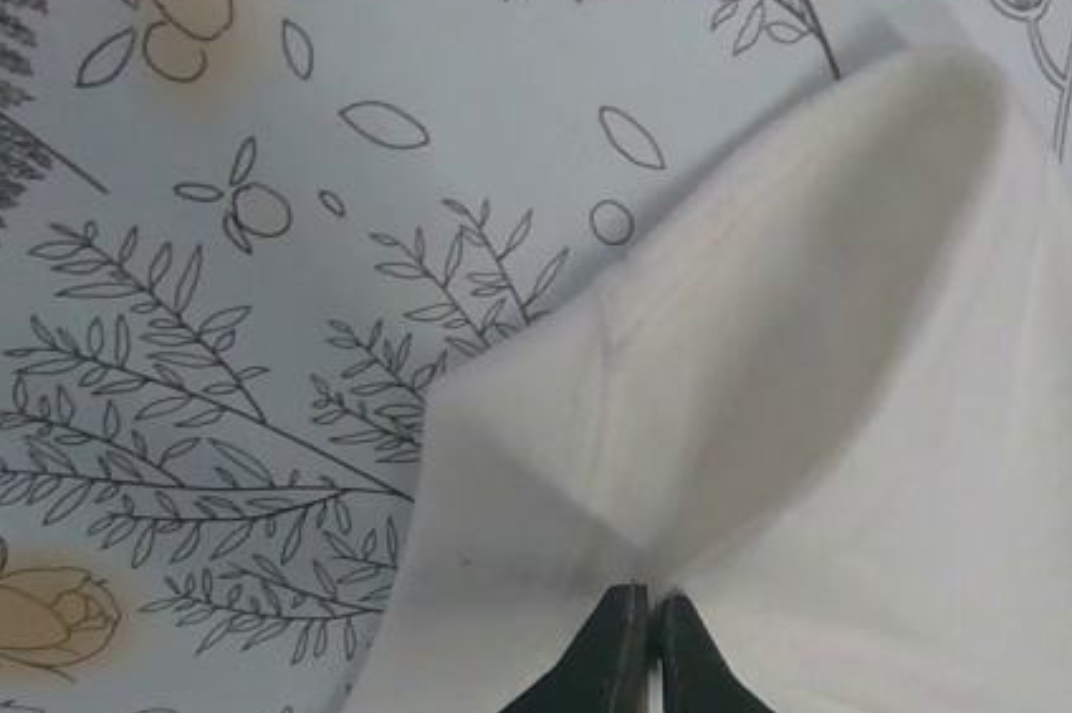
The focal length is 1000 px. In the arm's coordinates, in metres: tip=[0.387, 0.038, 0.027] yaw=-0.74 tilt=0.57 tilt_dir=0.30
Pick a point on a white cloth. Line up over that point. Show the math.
White cloth: at (865, 410)
Going straight down, the gripper lands at: (622, 574)
Gap right in the image ≈ 0.041 m
Gap up in the image ≈ 0.024 m
Image right, in the arm's axes = (cos(yaw), sin(yaw)) = (cos(-0.74), sin(-0.74)) = (0.738, -0.674)
Image up, in the arm's axes = (-sin(yaw), cos(yaw)) = (0.674, 0.738)
Move = gap right * image right + gap up * image up = 0.041 * (0.738, -0.674) + 0.024 * (0.674, 0.738) = (0.046, -0.010) m
Target = tip + move = (0.387, 0.038) + (0.046, -0.010) = (0.433, 0.028) m
Distance to move = sqrt(0.046^2 + (-0.010)^2) = 0.047 m
Already lined up (within 0.02 m)? 0.047 >= 0.02, so no
